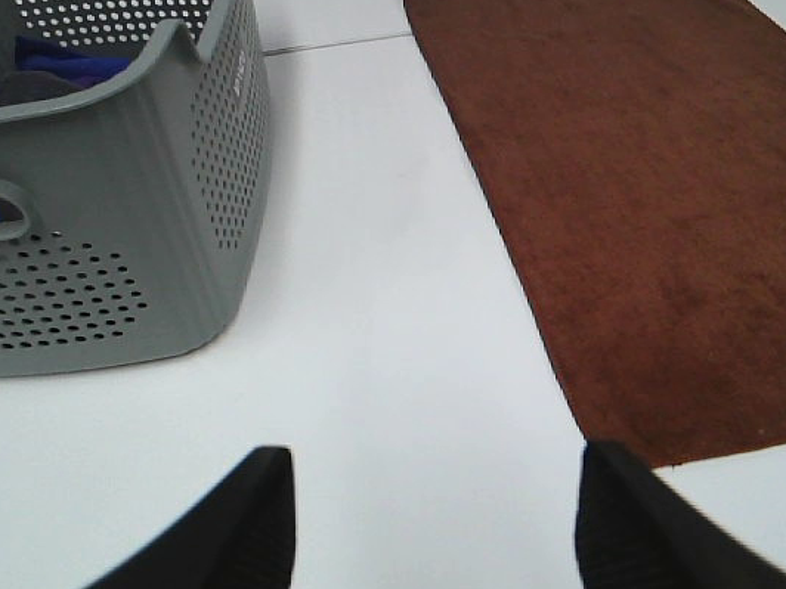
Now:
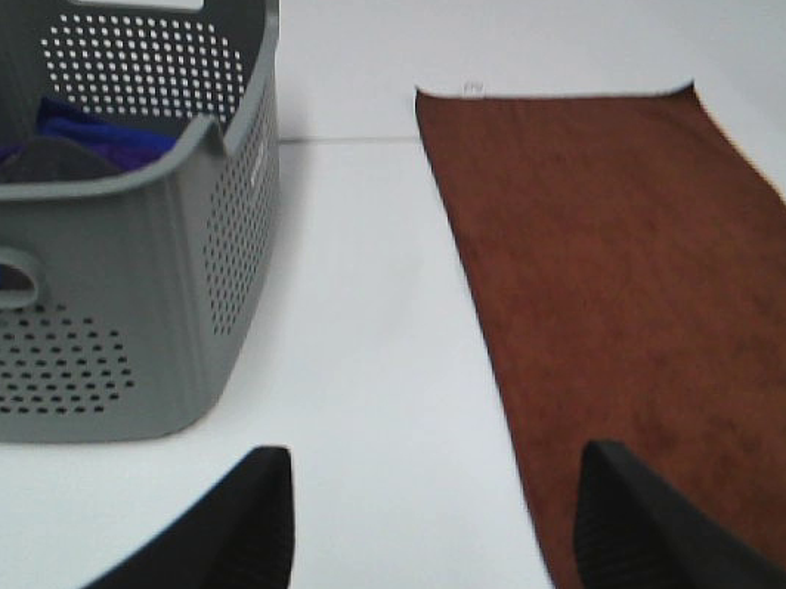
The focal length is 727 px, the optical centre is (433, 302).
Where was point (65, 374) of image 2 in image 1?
[76, 302]
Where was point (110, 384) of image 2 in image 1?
[122, 307]
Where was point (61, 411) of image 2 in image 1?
[80, 339]
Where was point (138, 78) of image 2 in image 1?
[110, 4]
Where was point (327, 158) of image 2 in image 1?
[316, 66]
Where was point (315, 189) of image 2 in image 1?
[308, 99]
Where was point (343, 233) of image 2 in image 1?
[342, 140]
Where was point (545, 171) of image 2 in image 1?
[546, 49]
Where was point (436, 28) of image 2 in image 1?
out of view
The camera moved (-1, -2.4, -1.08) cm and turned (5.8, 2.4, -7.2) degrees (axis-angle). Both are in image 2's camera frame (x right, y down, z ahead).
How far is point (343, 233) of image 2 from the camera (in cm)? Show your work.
Match in image 1: (342, 140)
Lens distortion: small
Corrected for the turn = (342, 140) rotated by (-5.8, -2.4, 7.2) degrees = (329, 203)
Shift in y = 203 - 233 = -30 px
Pixels from centre = 203 - 302 = -99 px
Depth = (focal length * move down - pixels from centre * move ahead) / shift = (727 * (-2.4) - (-99) * (-1.08)) / (-30) = (-1744.8 - 106.92) / (-30) = -1851.72 / (-30) = 61.7 cm
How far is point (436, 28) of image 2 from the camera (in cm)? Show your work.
Match in image 1: out of view, so can't triangulate
Depth by eye ≈ 94.6 cm
